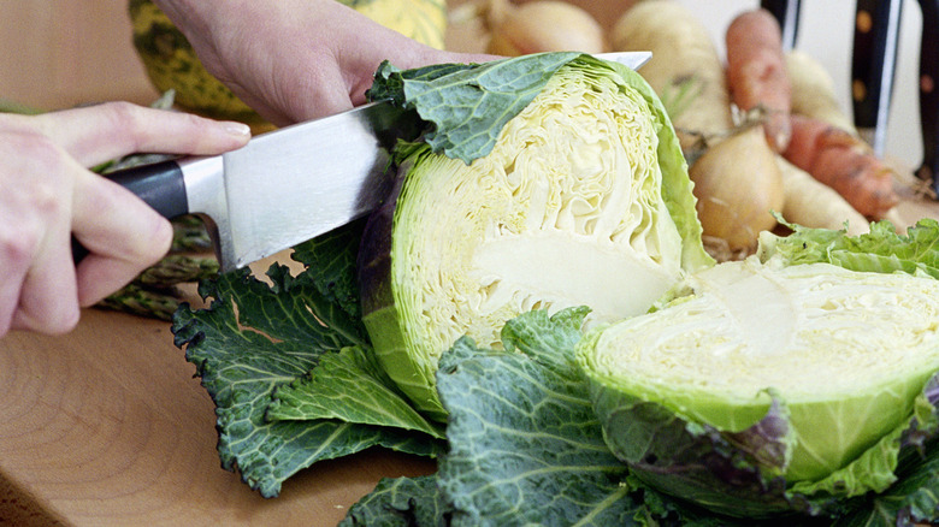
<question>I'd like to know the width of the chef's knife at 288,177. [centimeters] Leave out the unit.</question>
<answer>4.9</answer>
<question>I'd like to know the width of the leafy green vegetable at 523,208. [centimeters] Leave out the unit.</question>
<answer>17.1</answer>
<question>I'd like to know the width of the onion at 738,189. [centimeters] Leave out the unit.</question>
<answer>7.5</answer>
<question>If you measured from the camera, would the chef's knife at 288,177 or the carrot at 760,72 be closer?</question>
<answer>chef's knife</answer>
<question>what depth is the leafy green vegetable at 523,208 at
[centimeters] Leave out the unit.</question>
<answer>61.9</answer>
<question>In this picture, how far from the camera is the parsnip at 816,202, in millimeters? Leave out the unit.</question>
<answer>850</answer>
